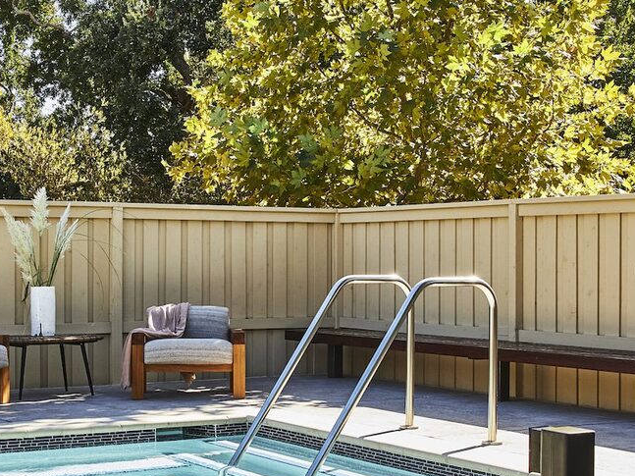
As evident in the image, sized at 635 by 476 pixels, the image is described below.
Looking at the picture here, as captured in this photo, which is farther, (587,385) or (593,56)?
(593,56)

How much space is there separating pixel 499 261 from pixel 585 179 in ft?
17.4

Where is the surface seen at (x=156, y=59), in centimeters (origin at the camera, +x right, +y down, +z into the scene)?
(-254, -281, 1927)

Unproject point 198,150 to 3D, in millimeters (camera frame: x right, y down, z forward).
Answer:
(-1362, -999, 13994)

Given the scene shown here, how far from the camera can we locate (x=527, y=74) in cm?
1290

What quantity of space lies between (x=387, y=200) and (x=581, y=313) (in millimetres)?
5110

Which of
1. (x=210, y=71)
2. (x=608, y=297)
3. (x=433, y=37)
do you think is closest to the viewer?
(x=608, y=297)

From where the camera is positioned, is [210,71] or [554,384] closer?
[554,384]

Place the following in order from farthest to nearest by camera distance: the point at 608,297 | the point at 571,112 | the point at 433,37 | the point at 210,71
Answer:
the point at 210,71 → the point at 571,112 → the point at 433,37 → the point at 608,297

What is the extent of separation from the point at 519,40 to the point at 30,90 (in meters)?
11.5

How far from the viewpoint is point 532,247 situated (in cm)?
826

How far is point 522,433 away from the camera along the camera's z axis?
6556 millimetres

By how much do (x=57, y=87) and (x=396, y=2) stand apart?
10709 mm

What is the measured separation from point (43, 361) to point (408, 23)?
526cm

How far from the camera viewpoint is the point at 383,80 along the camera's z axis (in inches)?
485

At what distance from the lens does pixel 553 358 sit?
7.50 m

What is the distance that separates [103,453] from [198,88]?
735cm

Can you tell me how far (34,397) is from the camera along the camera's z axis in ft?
27.4

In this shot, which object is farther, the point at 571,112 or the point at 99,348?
the point at 571,112

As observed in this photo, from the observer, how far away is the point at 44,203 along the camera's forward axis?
8.67 metres

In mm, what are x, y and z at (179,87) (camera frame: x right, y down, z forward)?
(-2228, -2412, 19664)

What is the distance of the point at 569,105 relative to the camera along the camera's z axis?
1325 cm

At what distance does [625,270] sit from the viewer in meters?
7.57
